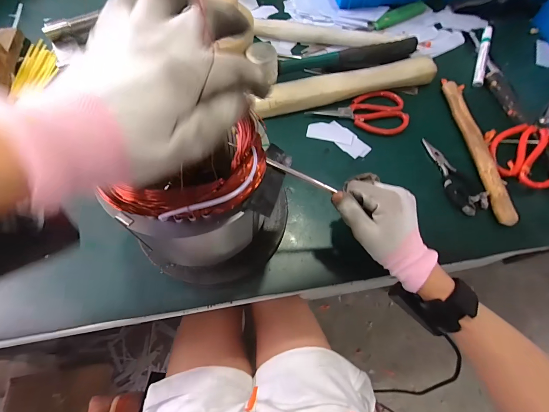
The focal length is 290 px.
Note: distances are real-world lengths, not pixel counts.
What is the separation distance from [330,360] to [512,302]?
108.5cm

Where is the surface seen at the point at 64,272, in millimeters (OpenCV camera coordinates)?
(-265, 84, 365)

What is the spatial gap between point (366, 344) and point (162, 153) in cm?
102.1

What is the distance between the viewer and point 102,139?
5.21 inches

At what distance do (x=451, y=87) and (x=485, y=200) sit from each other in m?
0.196

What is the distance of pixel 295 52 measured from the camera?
526mm

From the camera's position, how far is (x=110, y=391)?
2.978ft

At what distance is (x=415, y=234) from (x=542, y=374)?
6.26 inches

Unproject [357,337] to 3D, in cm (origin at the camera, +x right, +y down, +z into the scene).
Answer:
(28.1, 44.5, 98.0)

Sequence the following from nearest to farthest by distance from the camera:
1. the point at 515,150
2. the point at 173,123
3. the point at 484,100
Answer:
1. the point at 173,123
2. the point at 515,150
3. the point at 484,100

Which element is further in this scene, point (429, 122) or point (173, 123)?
point (429, 122)

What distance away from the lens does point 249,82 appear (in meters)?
0.180

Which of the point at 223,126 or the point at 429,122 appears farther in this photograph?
the point at 429,122

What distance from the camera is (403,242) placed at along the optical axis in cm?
30.5

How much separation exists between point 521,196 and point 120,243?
1.916 feet

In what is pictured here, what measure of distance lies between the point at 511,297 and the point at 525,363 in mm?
1140

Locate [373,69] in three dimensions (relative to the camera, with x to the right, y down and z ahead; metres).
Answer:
(0.159, -0.218, 0.462)

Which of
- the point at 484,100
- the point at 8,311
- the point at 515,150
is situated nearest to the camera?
the point at 8,311

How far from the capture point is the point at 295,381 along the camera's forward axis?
0.462 metres

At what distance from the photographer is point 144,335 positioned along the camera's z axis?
0.975 metres

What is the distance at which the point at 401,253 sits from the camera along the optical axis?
0.999ft

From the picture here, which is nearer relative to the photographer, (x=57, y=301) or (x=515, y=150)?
(x=57, y=301)

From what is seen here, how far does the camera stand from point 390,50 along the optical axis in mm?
463
